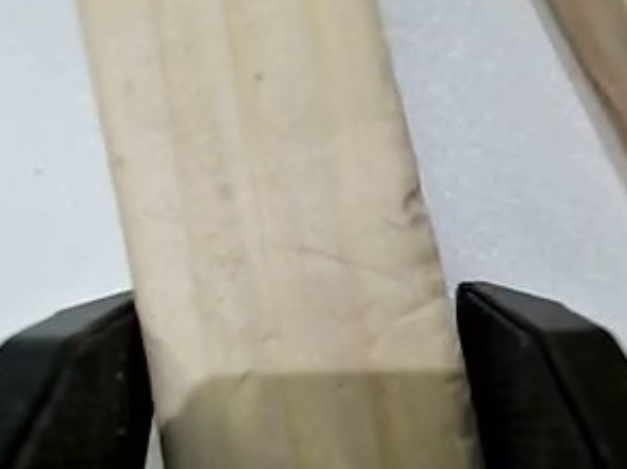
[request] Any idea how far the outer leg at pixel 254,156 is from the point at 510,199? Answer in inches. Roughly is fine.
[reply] 2
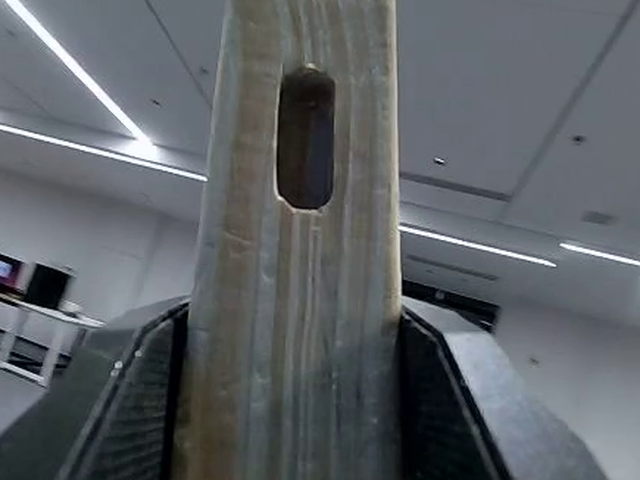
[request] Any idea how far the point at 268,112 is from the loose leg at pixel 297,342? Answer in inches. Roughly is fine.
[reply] 2
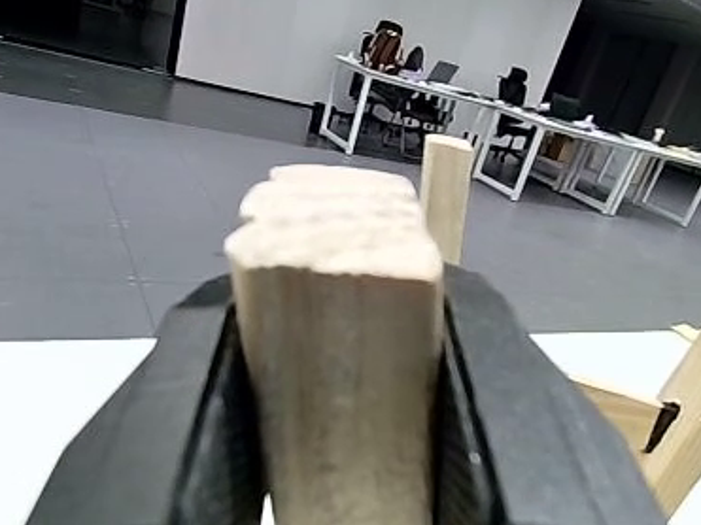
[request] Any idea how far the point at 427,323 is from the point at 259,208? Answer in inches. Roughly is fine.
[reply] 1
